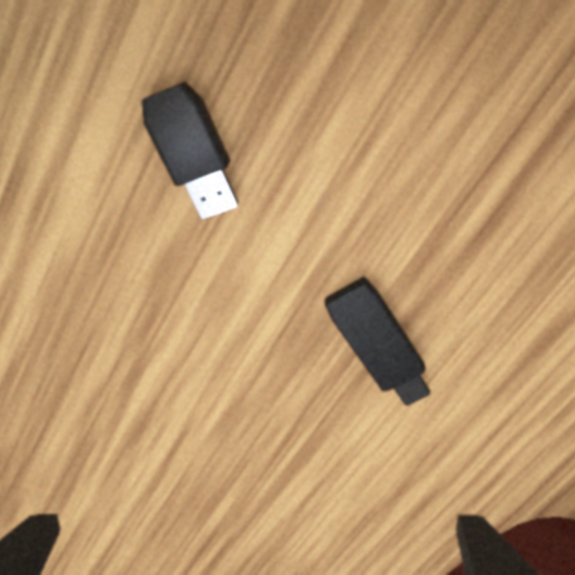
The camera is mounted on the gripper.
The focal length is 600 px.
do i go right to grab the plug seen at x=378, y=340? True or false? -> True
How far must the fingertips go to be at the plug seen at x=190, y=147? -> 0.111 m
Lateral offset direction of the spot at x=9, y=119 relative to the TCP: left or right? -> Left
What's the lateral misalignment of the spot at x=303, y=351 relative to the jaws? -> Right by 0.003 m
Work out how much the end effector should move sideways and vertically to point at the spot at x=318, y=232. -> Right by 0.008 m and up by 0.005 m
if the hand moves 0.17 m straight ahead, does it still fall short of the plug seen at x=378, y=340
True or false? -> False
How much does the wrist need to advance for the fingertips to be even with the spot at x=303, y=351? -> 0.112 m
